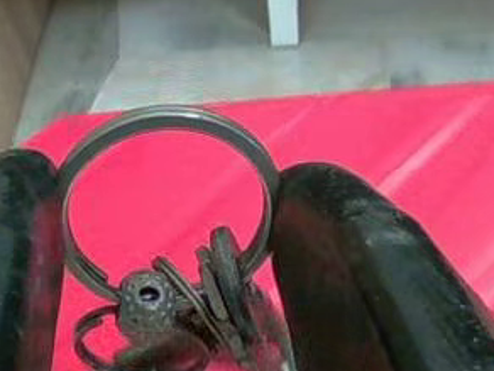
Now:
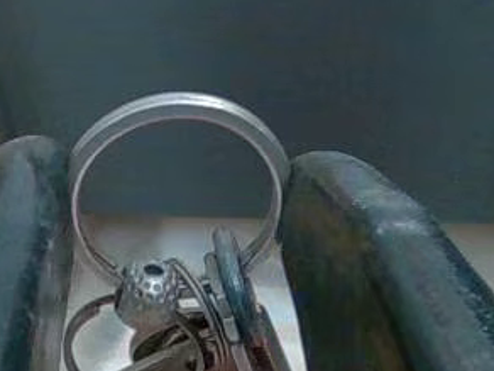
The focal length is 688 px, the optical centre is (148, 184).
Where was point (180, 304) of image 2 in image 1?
moved
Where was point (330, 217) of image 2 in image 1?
on the gripper
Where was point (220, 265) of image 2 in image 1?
on the gripper
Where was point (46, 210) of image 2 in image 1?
on the gripper
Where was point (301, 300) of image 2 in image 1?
on the gripper
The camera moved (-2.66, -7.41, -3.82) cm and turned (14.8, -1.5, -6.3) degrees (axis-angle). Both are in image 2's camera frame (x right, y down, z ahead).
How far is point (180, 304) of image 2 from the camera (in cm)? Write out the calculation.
In image 1: it moved, so can't triangulate
Estimated depth ≈ 10.3 cm
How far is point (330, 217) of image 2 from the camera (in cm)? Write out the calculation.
In image 1: it moves with the camera, so can't triangulate
Estimated depth ≈ 7.9 cm
